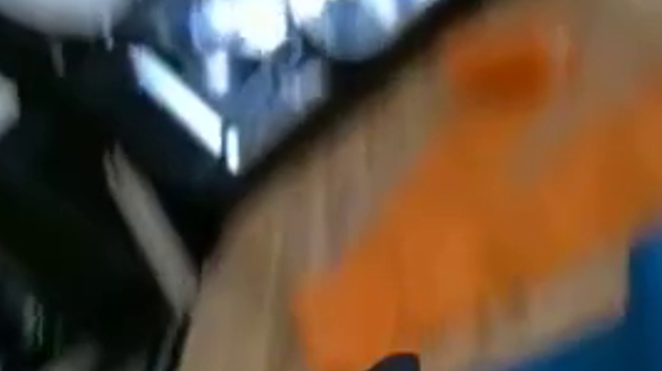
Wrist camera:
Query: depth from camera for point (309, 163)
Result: Close to 708 millimetres.
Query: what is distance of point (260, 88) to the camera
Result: I'd estimate 740 millimetres.
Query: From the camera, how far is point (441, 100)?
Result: It's roughly 590 millimetres from the lens.
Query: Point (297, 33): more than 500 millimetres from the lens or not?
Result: yes
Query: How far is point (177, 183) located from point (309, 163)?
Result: About 133 millimetres apart.
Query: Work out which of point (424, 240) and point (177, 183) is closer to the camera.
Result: Point (424, 240) sits closer.
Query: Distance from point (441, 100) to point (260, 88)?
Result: Roughly 207 millimetres.
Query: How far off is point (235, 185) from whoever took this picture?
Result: Maybe 777 millimetres.
